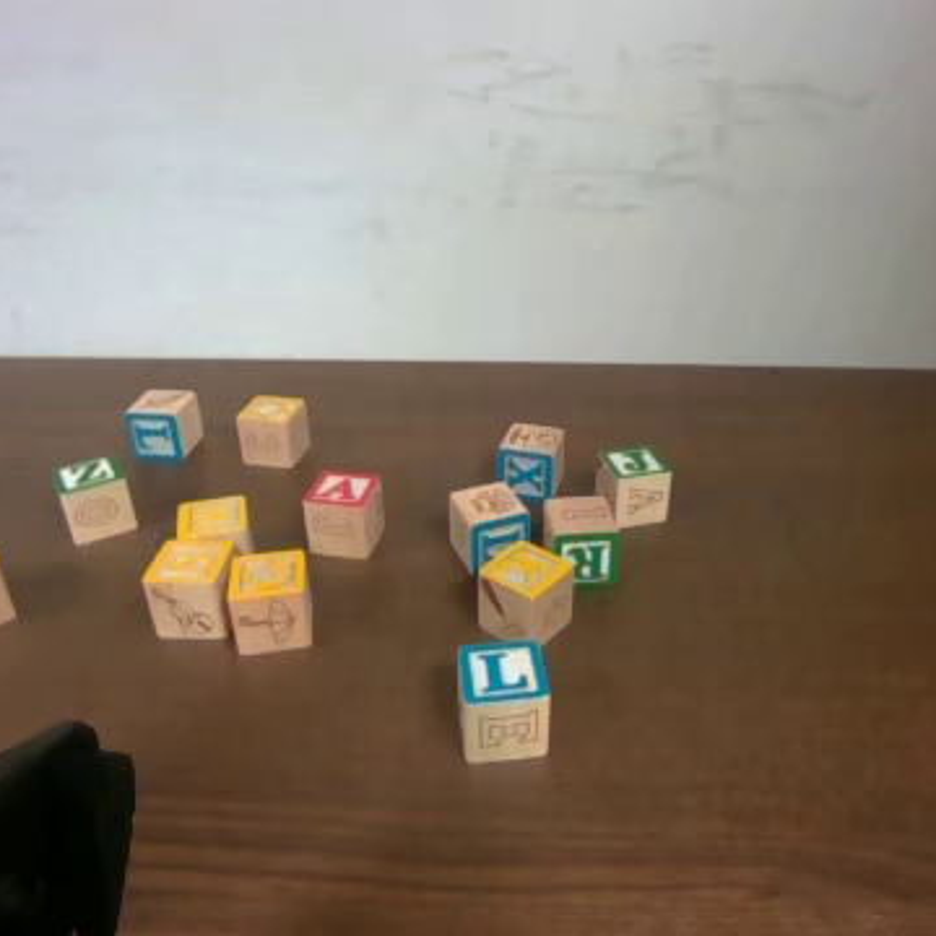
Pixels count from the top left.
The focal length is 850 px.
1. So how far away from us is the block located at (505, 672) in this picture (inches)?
about 12.0in
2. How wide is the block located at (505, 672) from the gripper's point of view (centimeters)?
about 3.2cm
